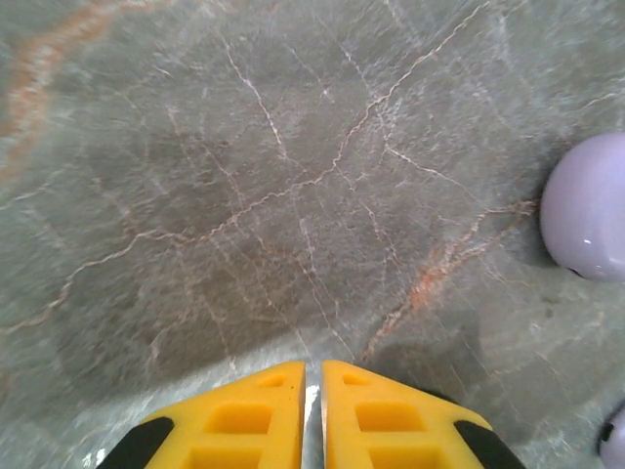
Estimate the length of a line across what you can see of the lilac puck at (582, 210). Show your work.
Physical span ~ 4.4 cm
Edge pixels: (582, 142), (582, 277)
Span in pixels = 277 - 142 = 135 px
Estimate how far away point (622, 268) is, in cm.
12.1
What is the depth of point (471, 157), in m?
0.119
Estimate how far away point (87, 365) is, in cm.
9.1
